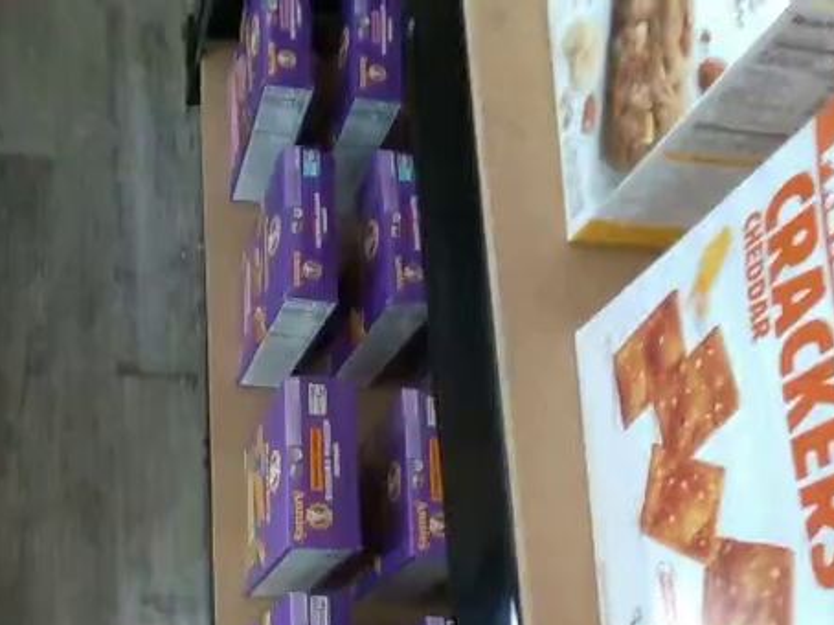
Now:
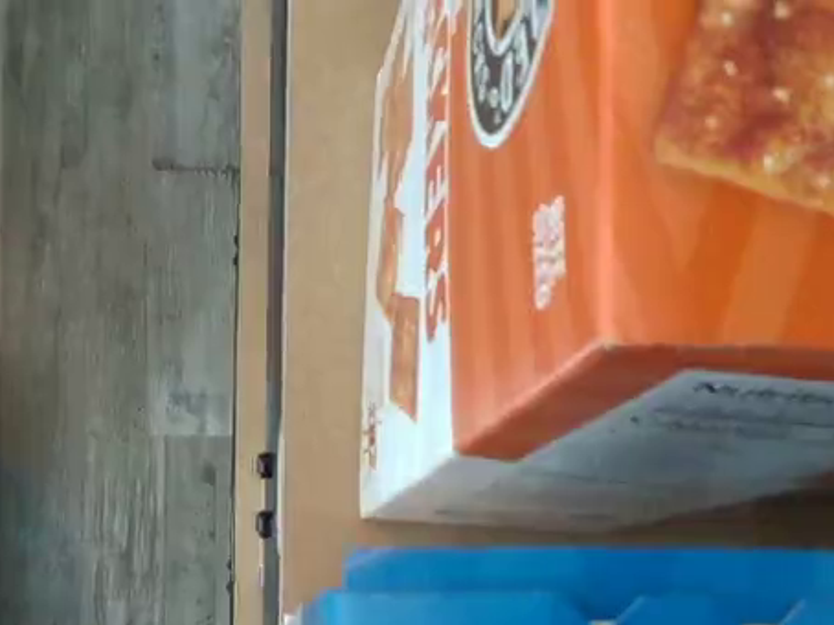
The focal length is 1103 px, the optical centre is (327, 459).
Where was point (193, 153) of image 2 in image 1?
[156, 360]
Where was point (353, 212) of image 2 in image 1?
[568, 452]
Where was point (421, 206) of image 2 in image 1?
[777, 468]
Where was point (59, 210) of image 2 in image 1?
[24, 418]
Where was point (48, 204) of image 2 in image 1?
[13, 413]
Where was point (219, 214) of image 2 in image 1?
[183, 419]
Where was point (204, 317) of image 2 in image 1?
[172, 519]
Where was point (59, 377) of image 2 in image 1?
[26, 585]
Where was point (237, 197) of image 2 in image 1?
[204, 402]
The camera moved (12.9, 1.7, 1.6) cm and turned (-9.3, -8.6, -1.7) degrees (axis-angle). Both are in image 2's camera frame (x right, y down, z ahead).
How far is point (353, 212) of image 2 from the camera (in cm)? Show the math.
Same point in image 1: (568, 452)
Lens distortion: small
Without the rotation = (568, 452) rotated by (9.3, 8.6, 1.7) degrees = (757, 277)
Parallax in x = 757 - 353 = 404 px
Pixels from centre = 757 - 327 = 430 px
Depth = (focal length * move right - pixels from centre * move ahead) / parallax = (1103 * 12.9 - 430 * 1.6) / 404 = (14228.7 - 688) / 404 = 13540.7 / 404 = 33.5 cm
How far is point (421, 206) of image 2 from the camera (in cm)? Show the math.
Same point in image 1: (777, 468)
Lens distortion: small
Without the rotation = (777, 468) rotated by (9.3, 8.6, 1.7) degrees = (994, 298)
Parallax in x = 994 - 421 = 573 px
Pixels from centre = 994 - 327 = 667 px
Depth = (focal length * move right - pixels from centre * move ahead) / parallax = (1103 * 12.9 - 667 * 1.6) / 573 = (14228.7 - 1067.2) / 573 = 13161.5 / 573 = 23.0 cm
